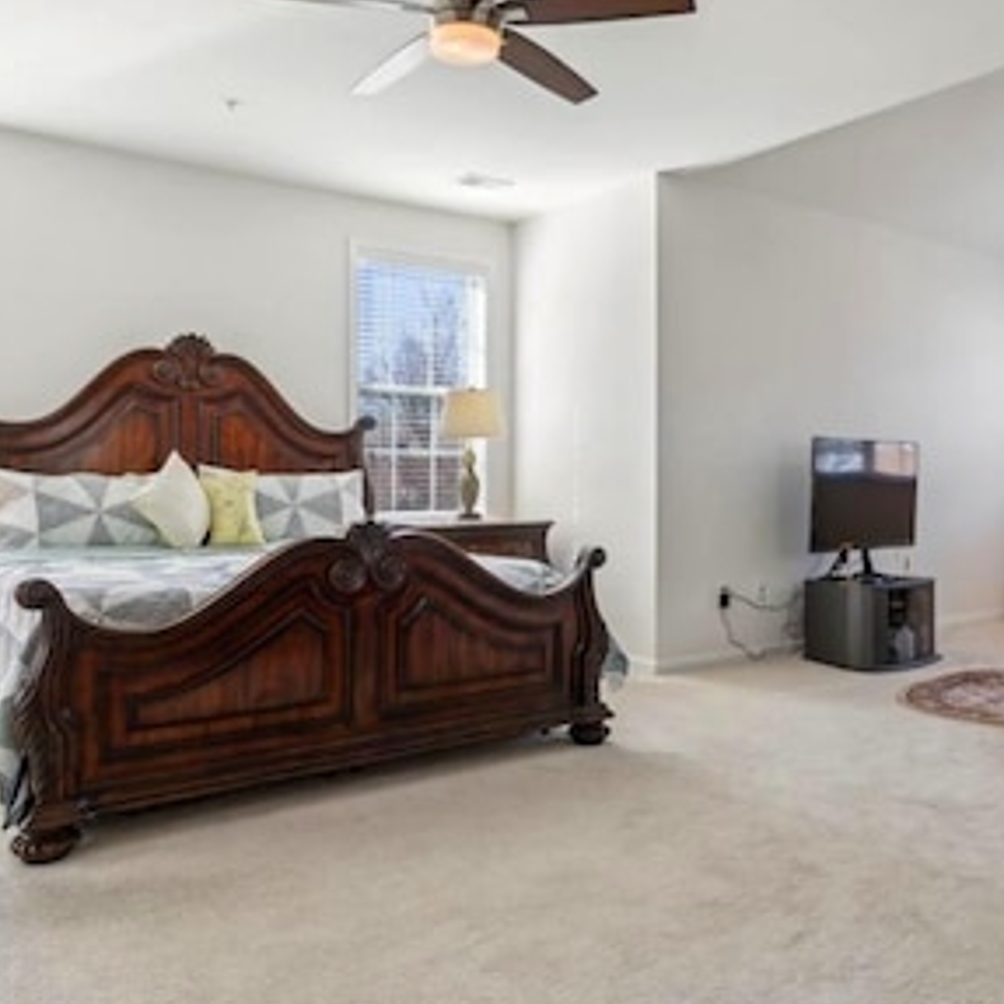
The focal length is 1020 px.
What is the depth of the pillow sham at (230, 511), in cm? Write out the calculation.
Edge pixels: (230, 469), (230, 548)
True size ≈ 36.7 cm
Size in the image = 548 − 469 = 79 px
Distance = focal length × true size ÷ size in the image = 1020 × 36.7 ÷ 79 = 473.8 cm
